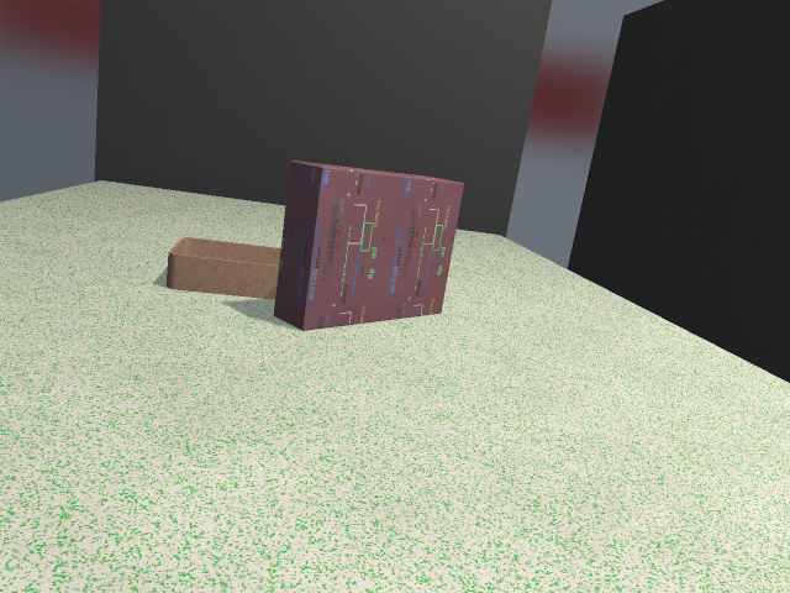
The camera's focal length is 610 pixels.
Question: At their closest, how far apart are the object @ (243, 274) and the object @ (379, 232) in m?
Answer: about 0.022 metres

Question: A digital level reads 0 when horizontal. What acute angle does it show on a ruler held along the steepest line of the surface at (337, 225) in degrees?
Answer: about 90 degrees

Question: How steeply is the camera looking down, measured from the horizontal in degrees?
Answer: about 13 degrees

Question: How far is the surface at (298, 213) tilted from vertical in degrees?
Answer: about 0 degrees

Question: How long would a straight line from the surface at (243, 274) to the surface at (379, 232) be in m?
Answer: about 0.119 metres

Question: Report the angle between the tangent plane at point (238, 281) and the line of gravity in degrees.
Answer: about 0 degrees

